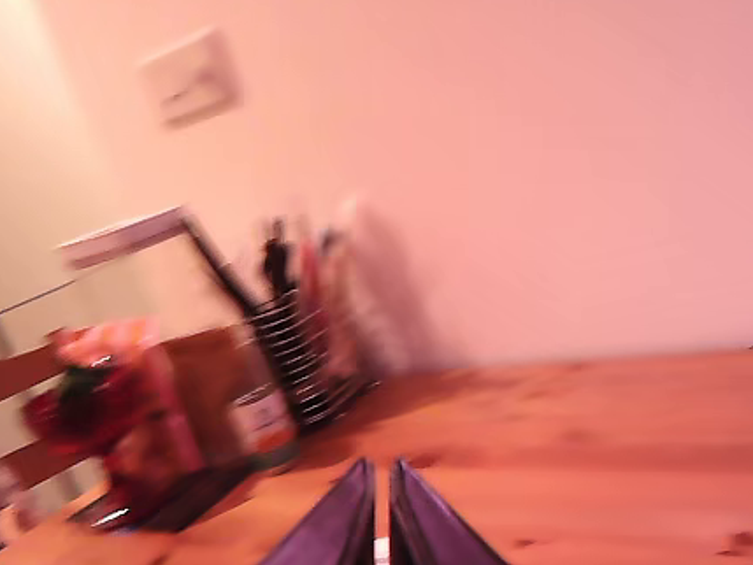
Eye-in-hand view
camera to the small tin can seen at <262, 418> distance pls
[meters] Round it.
0.84 m
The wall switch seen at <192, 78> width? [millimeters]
98 mm
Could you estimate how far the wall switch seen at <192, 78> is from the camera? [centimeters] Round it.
102 cm
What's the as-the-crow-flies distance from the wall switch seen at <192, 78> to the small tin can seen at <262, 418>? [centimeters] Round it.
47 cm
